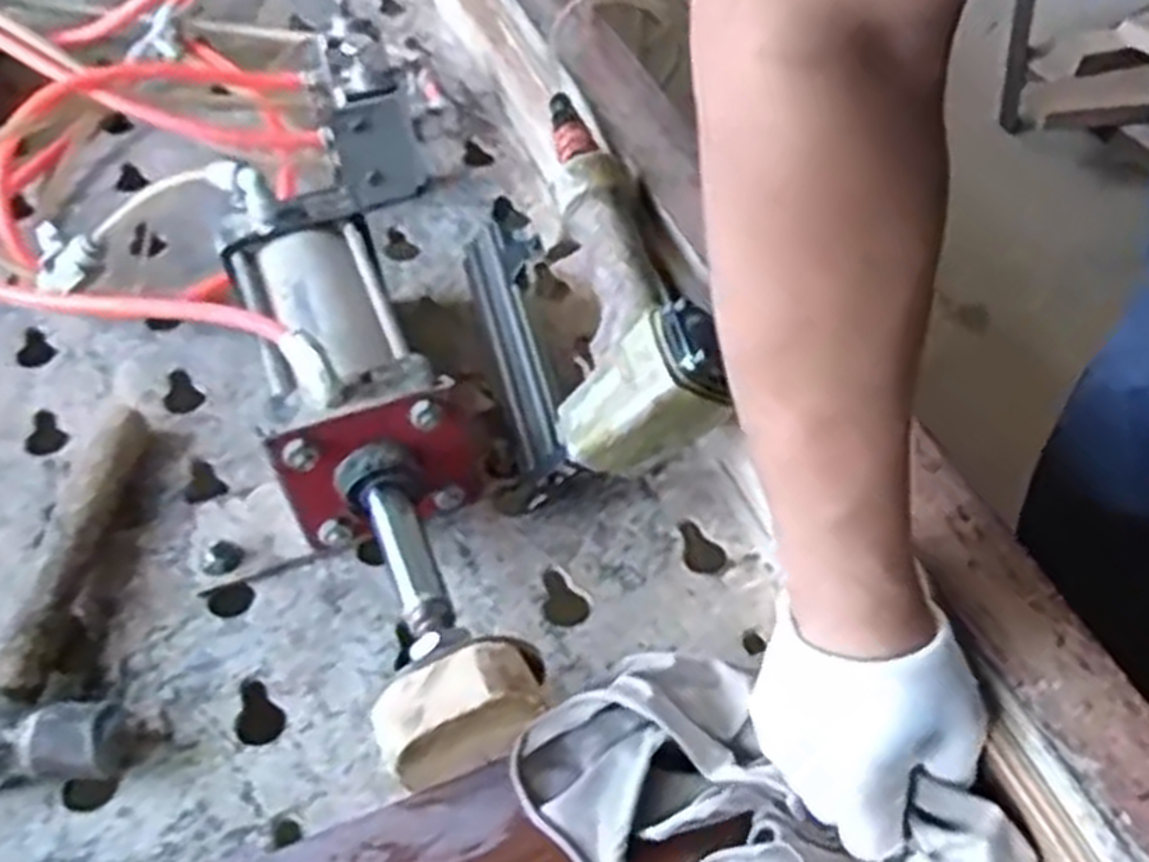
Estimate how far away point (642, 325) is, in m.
0.654
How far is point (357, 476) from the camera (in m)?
0.558
